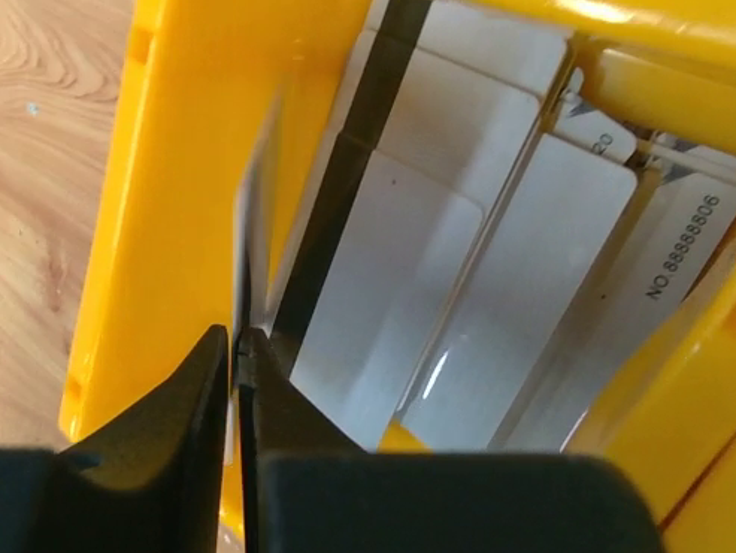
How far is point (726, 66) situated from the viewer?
81 mm

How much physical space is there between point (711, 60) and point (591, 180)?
0.211ft

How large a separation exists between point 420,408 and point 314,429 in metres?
0.091

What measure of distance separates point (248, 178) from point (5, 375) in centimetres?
25.0

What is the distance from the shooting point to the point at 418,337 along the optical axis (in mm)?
170

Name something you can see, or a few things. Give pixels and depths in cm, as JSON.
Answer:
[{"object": "bright yellow plastic bins", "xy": [130, 204], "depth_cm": 13.3}]

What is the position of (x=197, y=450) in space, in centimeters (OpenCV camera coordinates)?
(-2.3, 2.3, 8.3)

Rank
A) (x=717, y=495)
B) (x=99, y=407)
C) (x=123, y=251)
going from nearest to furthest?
(x=717, y=495), (x=123, y=251), (x=99, y=407)

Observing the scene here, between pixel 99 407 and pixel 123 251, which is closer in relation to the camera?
pixel 123 251

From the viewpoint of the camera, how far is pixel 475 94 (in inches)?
5.99

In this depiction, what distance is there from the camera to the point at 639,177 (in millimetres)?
145

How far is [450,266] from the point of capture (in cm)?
16.3

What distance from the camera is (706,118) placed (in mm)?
143

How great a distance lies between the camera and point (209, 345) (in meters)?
0.126

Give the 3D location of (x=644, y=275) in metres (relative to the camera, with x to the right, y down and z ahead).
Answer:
(0.057, 0.000, 0.146)

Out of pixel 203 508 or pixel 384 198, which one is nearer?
pixel 203 508

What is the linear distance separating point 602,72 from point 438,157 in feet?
0.127

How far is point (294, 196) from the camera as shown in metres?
0.180
